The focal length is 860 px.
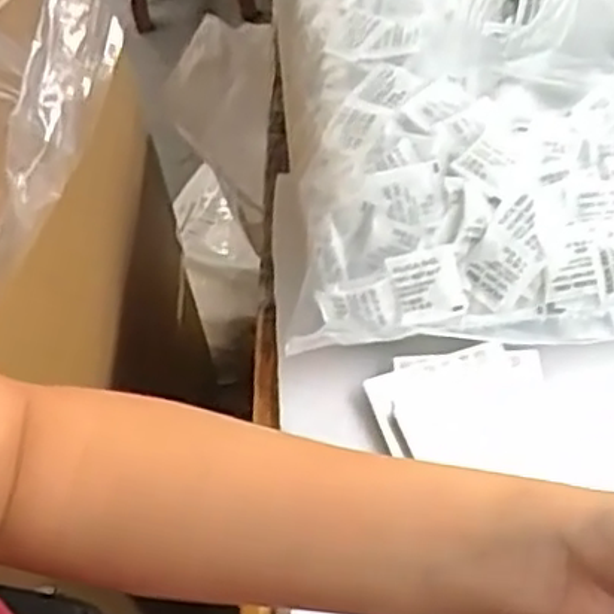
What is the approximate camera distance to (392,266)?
0.51 m

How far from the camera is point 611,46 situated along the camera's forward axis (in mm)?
578

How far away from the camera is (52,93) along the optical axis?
0.43 meters

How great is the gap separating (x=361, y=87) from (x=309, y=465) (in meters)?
0.34

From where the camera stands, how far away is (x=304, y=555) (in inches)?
11.72

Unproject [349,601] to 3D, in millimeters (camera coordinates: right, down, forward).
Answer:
(15, 105, 297)

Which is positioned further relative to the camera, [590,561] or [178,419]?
[178,419]

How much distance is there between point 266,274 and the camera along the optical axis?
0.60 meters

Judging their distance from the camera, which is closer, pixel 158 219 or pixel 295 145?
pixel 295 145

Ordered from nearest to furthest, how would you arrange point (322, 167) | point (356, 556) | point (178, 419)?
point (356, 556), point (178, 419), point (322, 167)

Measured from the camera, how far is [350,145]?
0.56 meters

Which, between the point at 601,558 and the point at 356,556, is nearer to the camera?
the point at 601,558

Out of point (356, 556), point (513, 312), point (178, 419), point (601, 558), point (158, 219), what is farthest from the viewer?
point (158, 219)

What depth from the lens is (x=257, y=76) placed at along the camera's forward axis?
1.33 meters

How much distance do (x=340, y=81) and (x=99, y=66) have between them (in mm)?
201

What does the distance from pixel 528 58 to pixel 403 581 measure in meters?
0.40

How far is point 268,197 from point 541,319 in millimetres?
230

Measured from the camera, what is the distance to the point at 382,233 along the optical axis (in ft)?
1.71

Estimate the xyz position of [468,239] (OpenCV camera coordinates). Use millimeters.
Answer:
(97, -40, 511)

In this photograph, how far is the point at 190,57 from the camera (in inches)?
49.75

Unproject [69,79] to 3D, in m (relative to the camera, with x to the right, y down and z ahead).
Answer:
(-0.109, -0.105, 0.444)

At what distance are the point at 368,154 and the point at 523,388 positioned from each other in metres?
0.17
